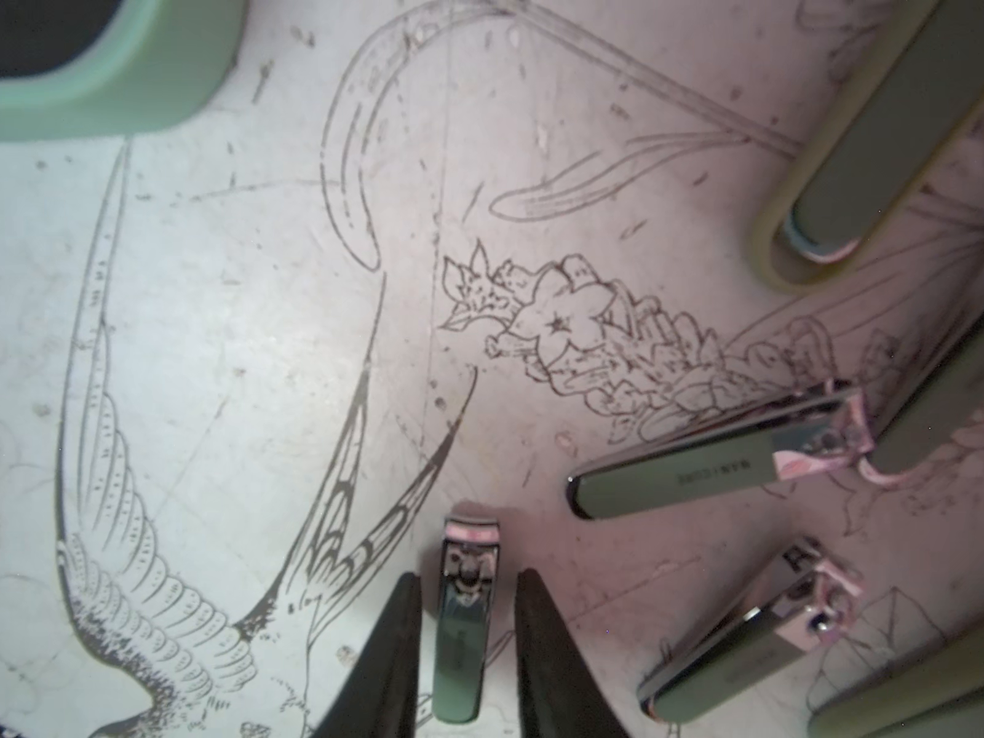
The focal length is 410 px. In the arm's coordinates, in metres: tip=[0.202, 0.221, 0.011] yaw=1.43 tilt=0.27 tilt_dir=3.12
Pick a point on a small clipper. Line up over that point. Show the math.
Small clipper: pixel (471, 536)
Going straight down, the gripper lands at: (470, 596)
Gap right in the image ~ 0.000 m
Gap up in the image ~ 0.015 m
Image right, in the arm's axes = (cos(yaw), sin(yaw)) = (cos(1.43), sin(1.43)) = (0.140, 0.990)
Image up, in the arm's axes = (-sin(yaw), cos(yaw)) = (-0.990, 0.140)
Move = gap right * image right + gap up * image up = 0.000 * (0.140, 0.990) + 0.015 * (-0.990, 0.140) = (-0.015, 0.002) m
Target = tip + move = (0.202, 0.221) + (-0.015, 0.002) = (0.187, 0.223) m
Length of the move = sqrt((-0.015)**2 + 0.002**2) = 0.015 m
Lined up before the move (within 0.02 m)? 0.015 < 0.02, so yes
